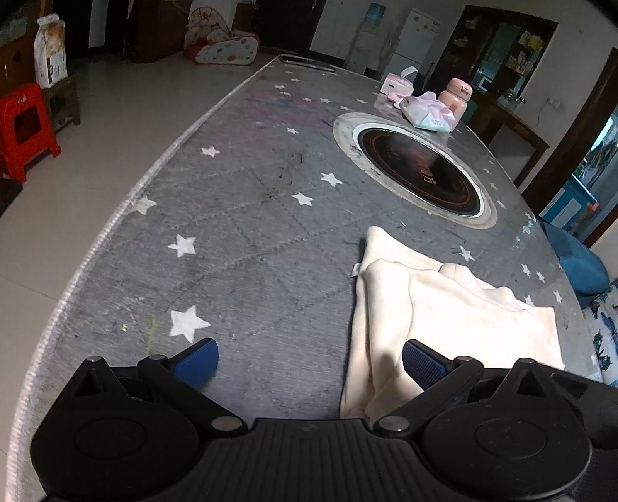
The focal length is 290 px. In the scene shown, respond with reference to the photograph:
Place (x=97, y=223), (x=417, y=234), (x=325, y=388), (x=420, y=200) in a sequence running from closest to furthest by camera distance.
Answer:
(x=325, y=388) < (x=417, y=234) < (x=420, y=200) < (x=97, y=223)

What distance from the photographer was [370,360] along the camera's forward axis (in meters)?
0.182

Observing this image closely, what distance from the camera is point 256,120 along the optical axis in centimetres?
36.7

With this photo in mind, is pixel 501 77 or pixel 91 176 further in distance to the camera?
pixel 501 77

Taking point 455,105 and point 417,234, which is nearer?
point 417,234

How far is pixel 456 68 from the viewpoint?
10.255ft

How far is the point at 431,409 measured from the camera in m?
0.063

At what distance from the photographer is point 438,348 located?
18.9 cm

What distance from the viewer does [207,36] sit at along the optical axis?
8.045ft

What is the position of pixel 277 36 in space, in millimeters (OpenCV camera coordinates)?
(-505, -3530, 3223)

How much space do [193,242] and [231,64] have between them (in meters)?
3.337

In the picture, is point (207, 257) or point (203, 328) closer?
point (203, 328)

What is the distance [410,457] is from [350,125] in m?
0.495

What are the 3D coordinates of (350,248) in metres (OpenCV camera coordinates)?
(0.036, -0.021, 0.255)

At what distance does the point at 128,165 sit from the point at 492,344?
5.244 ft

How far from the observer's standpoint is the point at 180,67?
225.2 centimetres

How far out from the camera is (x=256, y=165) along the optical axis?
0.294 metres

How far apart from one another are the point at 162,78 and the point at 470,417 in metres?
3.046

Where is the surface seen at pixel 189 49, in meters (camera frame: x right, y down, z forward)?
(-1.478, -2.703, 2.466)

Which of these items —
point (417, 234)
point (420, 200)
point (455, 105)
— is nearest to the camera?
point (417, 234)

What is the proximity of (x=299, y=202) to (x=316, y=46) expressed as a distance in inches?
182.81

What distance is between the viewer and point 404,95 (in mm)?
657

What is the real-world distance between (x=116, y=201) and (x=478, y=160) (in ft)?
4.473
